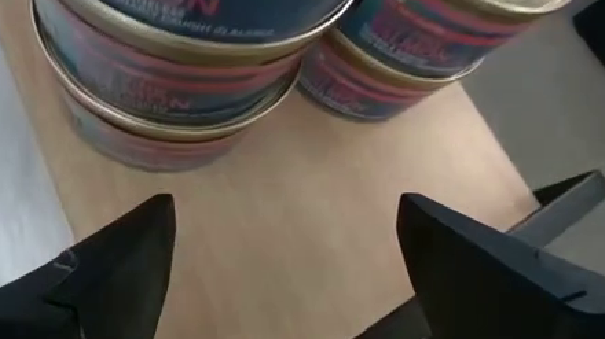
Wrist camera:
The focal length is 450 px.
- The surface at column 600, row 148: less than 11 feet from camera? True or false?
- true
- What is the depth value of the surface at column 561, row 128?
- around 6 feet
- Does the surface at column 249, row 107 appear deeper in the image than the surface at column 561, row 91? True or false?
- false
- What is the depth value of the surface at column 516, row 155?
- around 6 feet
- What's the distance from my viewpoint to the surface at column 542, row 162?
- around 6 feet
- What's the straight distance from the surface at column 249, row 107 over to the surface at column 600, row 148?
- around 7 feet
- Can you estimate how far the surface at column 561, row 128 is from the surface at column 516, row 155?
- around 1 foot
